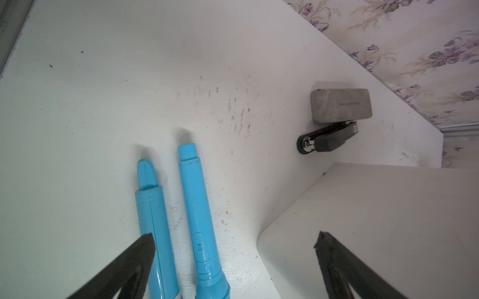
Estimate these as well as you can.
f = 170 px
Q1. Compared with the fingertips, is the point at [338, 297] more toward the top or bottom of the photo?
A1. The point at [338, 297] is closer to the bottom edge than the fingertips.

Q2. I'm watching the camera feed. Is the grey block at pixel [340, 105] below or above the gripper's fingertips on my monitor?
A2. The grey block at pixel [340, 105] appears above the gripper's fingertips in the picture.

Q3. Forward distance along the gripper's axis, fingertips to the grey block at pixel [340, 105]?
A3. Looks like 11.3in.

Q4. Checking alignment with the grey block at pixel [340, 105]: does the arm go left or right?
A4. Looks like right.

